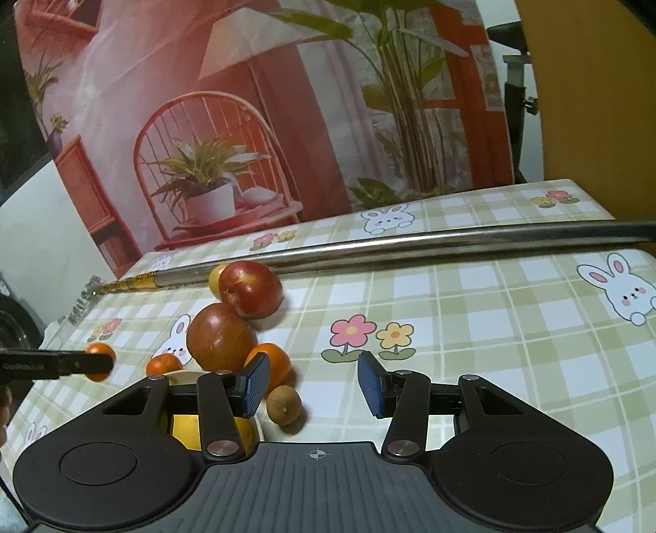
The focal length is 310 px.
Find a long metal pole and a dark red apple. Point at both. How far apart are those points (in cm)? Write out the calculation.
Long metal pole: pixel (545, 238), depth ≈ 25.6 cm
Dark red apple: pixel (249, 287), depth ≈ 30.6 cm
Offset in the image plane ≈ 31.5 cm
Depth offset = 30.6 - 25.6 = 5.0 cm
Straight-line distance = sqrt(offset in the image plane^2 + depth offset^2) = sqrt(31.5^2 + 5.0^2) = 31.9 cm
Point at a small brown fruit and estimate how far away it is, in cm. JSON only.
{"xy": [283, 402], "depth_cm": 20.9}
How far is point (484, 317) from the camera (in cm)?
23.6
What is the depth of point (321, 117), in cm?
58.6
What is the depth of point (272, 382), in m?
0.235
